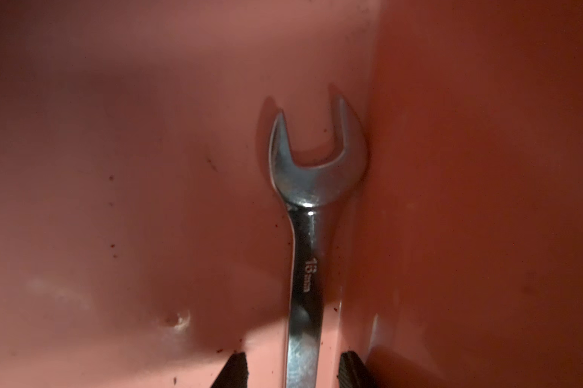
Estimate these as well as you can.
To point right at the wrench at [304, 279], I need to shift 0cm right and 3cm up.
